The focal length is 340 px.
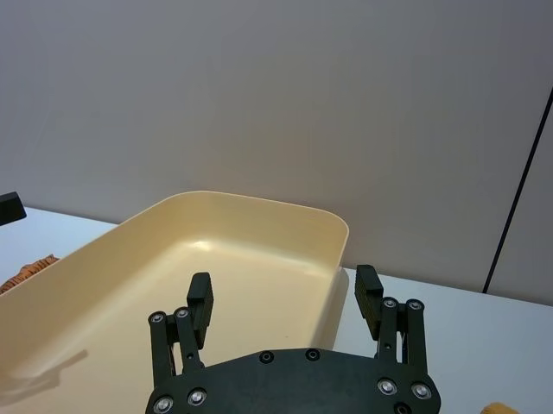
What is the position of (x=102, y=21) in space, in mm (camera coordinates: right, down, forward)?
(-207, -223, 403)

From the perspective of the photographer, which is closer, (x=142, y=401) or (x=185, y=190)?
(x=142, y=401)

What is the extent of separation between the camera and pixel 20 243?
0.490 metres

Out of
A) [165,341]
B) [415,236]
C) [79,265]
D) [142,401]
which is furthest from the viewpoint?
[415,236]

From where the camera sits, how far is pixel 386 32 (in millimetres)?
321

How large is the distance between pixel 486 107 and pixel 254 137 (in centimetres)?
24.5

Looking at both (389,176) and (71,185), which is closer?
(389,176)

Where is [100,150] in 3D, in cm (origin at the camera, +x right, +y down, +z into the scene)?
(-25.5, -8.4, 49.5)

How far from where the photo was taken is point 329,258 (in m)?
0.422

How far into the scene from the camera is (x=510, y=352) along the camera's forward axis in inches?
12.93

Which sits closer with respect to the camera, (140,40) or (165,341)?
(165,341)

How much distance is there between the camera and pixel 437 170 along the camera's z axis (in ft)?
1.195

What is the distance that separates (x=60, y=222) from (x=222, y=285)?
320 mm

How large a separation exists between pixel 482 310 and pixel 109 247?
418 millimetres

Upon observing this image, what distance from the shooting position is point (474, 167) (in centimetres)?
35.1

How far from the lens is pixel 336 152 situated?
39.0cm

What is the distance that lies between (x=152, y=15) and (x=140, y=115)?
123 millimetres

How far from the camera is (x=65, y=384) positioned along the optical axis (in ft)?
0.966

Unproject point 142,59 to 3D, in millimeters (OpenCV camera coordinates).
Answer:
(-162, -180, 411)

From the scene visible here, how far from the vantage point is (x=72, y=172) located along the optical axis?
532 millimetres

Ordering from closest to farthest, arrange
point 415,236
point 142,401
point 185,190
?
point 142,401
point 415,236
point 185,190

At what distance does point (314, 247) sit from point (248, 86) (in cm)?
21.1

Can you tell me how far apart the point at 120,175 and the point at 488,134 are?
0.474 metres
